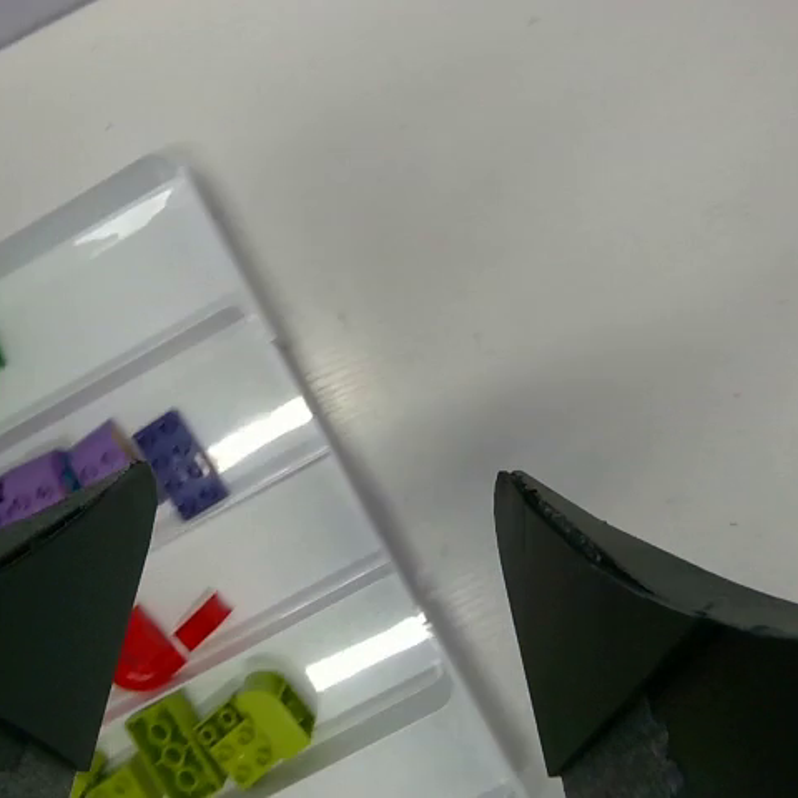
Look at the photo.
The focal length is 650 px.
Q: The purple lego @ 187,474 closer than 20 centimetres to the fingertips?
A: No
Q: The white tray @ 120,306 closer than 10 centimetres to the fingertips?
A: No
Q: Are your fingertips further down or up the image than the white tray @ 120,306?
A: Down
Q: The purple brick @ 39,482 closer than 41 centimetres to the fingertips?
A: Yes
